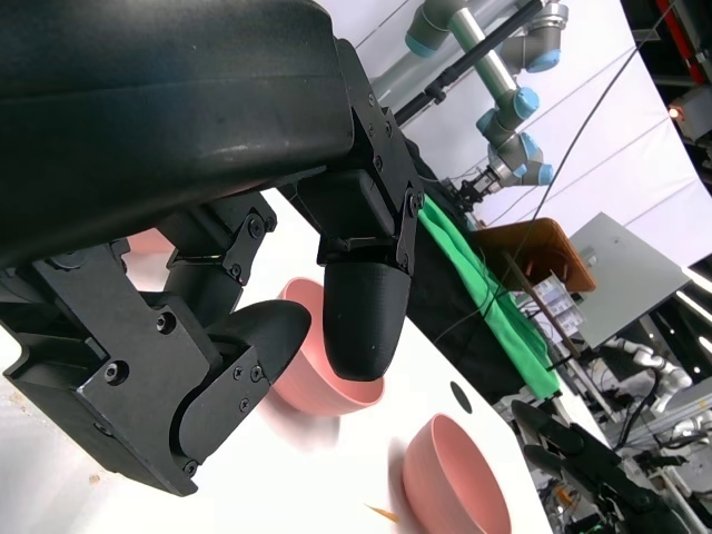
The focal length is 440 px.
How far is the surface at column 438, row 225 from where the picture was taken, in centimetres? About 100.7 cm.
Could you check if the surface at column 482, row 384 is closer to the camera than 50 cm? Nope.
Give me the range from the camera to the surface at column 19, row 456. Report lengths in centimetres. About 17.6 cm.
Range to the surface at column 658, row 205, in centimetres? About 226.2 cm.
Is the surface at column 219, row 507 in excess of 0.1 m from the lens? Yep.
